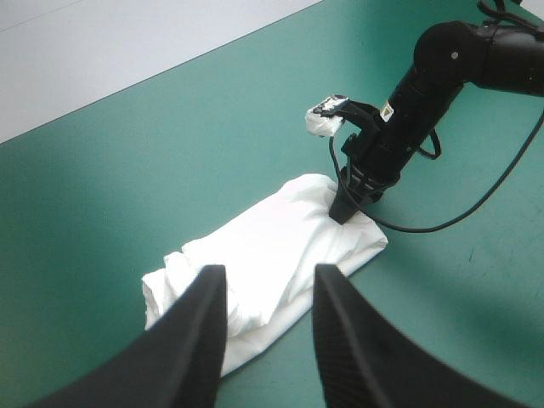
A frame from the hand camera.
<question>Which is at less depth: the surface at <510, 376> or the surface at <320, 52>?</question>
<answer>The surface at <510, 376></answer>
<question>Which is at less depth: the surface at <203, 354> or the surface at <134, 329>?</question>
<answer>The surface at <203, 354></answer>
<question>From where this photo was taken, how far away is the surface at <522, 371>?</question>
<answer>44 cm</answer>
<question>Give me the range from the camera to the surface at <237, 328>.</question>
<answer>44 cm</answer>
